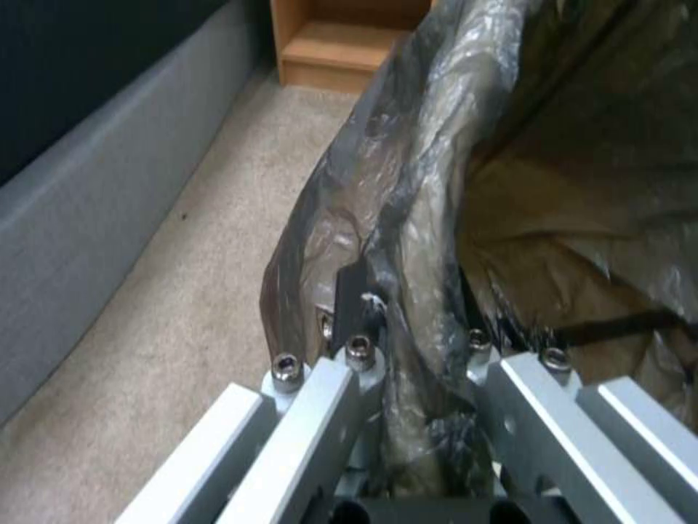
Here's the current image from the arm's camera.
How big is the depth gap between point (318, 88) and point (57, 442) (metres)? Format: JSON
Answer: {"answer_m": 0.466}
How much farther off is point (313, 51) than point (57, 66) (metres)? Format: JSON
Answer: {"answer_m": 0.451}
Which is the far one, point (91, 133) or point (259, 101)? Format: JSON
Answer: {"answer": "point (259, 101)"}
How far does point (318, 88) sit from point (313, 51) (metres)? Format: JSON
Answer: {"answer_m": 0.072}
Any idea how far point (91, 133) is from point (57, 442) (metres)? Format: JSON
Answer: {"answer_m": 0.289}
